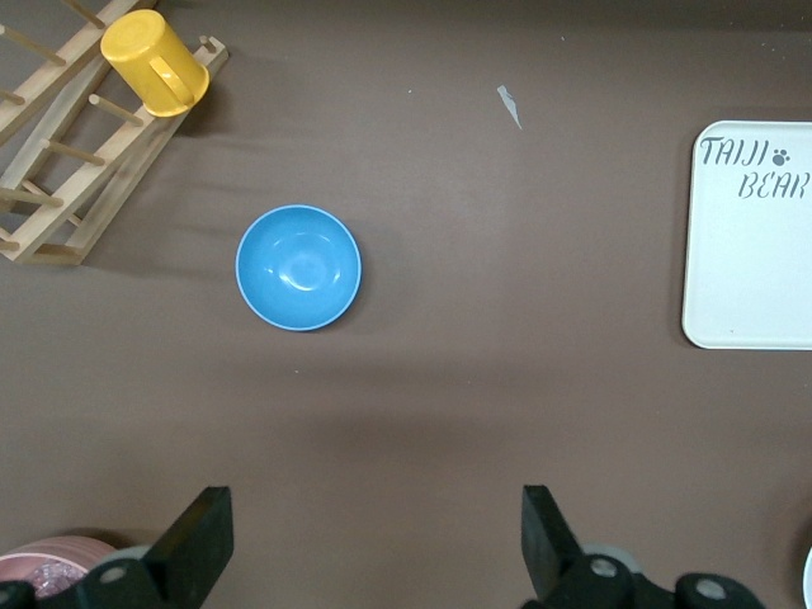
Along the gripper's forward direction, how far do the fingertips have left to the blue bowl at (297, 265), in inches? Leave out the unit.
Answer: 16.0
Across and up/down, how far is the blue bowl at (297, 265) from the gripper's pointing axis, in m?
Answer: 0.120 left and 0.078 up
